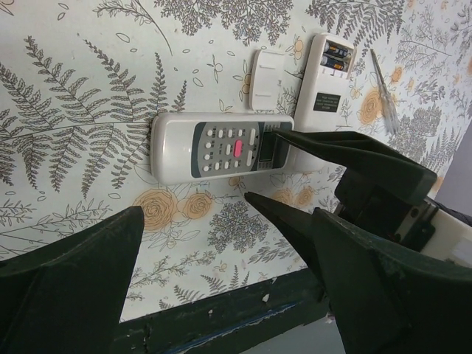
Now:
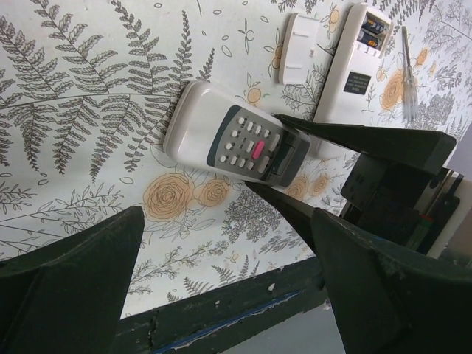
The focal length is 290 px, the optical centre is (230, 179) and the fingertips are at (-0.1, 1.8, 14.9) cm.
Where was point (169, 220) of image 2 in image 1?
[155, 232]
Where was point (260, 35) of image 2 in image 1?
[228, 67]
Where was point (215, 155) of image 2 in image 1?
[198, 167]
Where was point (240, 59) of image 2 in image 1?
[211, 88]
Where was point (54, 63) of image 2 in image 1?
[49, 102]
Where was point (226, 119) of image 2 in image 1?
[196, 136]
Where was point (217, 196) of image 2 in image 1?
[201, 209]
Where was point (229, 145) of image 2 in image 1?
[207, 156]
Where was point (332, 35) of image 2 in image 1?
[298, 62]
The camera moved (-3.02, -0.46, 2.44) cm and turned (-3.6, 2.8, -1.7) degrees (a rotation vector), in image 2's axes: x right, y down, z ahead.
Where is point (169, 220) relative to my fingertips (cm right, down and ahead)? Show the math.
Same point in image 1: (155, 232)
Lens distortion: small
Without the rotation = (155, 232) rotated by (3.6, -2.8, 1.7) degrees = (139, 212)
Parallax in x = 139 - 169 = -30 px
Pixels from centre = 139 - 230 = -91 px
Depth = (focal length · move right - pixels from centre · move ahead) / parallax = (290 · (-3.02) - (-91) · 2.44) / (-30) = (-875.8 - (-222.04)) / (-30) = -653.76 / (-30) = 21.8 cm
Right of the camera = (x - centre x) · depth / focal length = (169 - 230) · 21.8 / 290 = -4.6 cm
Down from the camera = (y - centre y) · depth / focal length = (220 - 179) · 21.8 / 290 = 3.1 cm
From the fingertips = (right, down, depth) - fingertips = (-4.6, 3.1, 21.8) - (-0.1, 1.8, 14.9) = (-4.5, 1.3, 6.9) cm
If I closed now, would that point be between the fingertips? no
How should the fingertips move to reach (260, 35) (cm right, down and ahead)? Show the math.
Same point in image 1: (228, 67)
Lens distortion: small
Without the rotation = (228, 67) rotated by (3.6, -2.8, 1.7) degrees = (217, 45)
Parallax in x = 217 - 260 = -43 px
Pixels from centre = 217 - 230 = -13 px
Depth = (focal length · move right - pixels from centre · move ahead) / parallax = (290 · (-3.02) - (-13) · 2.44) / (-43) = (-875.8 - (-31.72)) / (-43) = -844.08 / (-43) = 19.6 cm
Right of the camera = (x - centre x) · depth / focal length = (260 - 230) · 19.6 / 290 = 2.0 cm
Down from the camera = (y - centre y) · depth / focal length = (35 - 179) · 19.6 / 290 = -9.7 cm
From the fingertips = (right, down, depth) - fingertips = (2.0, -9.7, 19.6) - (-0.1, 1.8, 14.9) = (2.1, -11.5, 4.7) cm
If I closed now, would that point be between the fingertips? no
